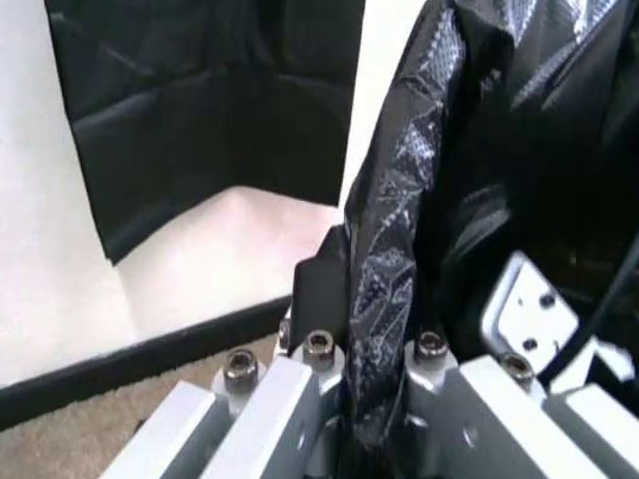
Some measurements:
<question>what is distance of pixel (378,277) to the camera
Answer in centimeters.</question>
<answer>9.5 cm</answer>
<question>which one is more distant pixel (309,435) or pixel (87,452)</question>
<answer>pixel (87,452)</answer>
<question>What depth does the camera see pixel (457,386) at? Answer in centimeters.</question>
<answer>8.0 cm</answer>
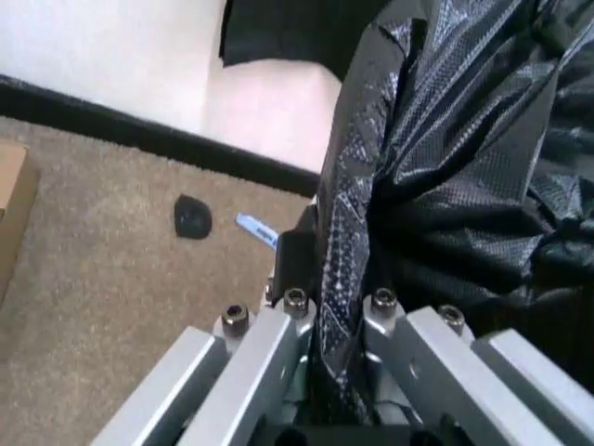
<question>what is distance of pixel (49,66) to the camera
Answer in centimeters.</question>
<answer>38.5 cm</answer>
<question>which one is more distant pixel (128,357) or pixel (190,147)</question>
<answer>pixel (190,147)</answer>
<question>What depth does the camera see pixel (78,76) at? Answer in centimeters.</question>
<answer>40.1 cm</answer>
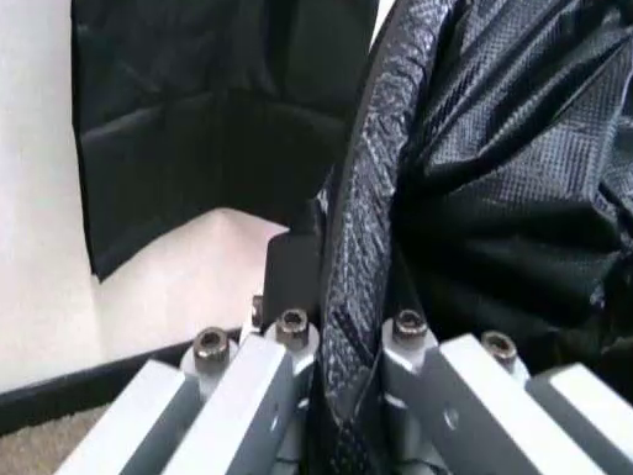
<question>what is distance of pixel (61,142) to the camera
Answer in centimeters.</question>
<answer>35.4 cm</answer>
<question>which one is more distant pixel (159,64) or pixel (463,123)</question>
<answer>pixel (159,64)</answer>
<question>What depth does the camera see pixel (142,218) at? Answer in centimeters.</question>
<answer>38.3 cm</answer>
